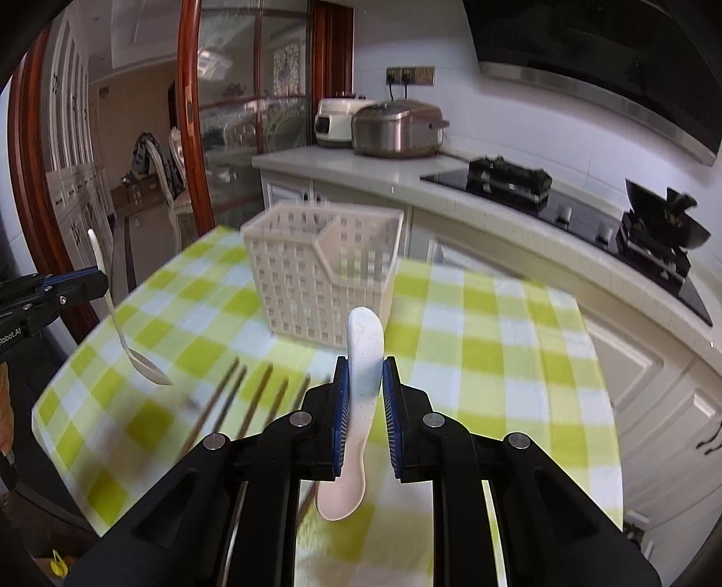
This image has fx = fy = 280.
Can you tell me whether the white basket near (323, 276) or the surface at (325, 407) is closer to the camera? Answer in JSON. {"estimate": "surface at (325, 407)"}
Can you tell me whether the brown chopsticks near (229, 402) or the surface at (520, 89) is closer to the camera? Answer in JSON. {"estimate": "brown chopsticks near (229, 402)"}
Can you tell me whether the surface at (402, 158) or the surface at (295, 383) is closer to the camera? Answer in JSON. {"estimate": "surface at (295, 383)"}
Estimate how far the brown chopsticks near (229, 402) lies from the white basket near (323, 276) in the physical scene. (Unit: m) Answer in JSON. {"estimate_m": 0.169}
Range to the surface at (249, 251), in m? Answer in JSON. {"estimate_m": 0.265}
